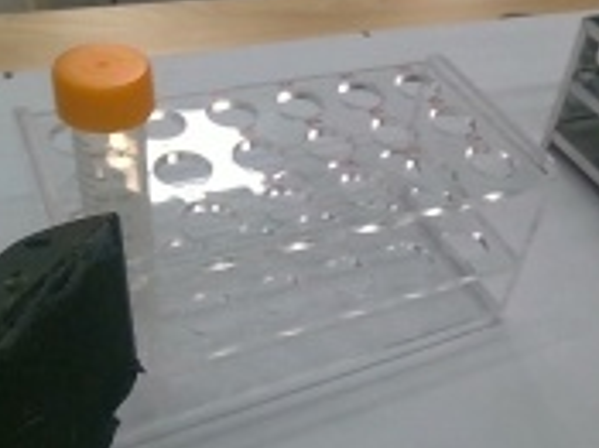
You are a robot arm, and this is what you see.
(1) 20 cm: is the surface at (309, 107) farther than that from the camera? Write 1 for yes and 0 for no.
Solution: 1
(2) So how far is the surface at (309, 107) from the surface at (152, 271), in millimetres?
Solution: ~90 mm
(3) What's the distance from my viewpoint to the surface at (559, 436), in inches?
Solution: ~9.7 in
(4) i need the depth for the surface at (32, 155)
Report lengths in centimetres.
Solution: ~22.0 cm
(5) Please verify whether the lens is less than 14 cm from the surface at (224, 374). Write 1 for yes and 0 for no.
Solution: 0
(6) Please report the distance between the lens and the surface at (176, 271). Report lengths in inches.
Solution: ~7.9 in
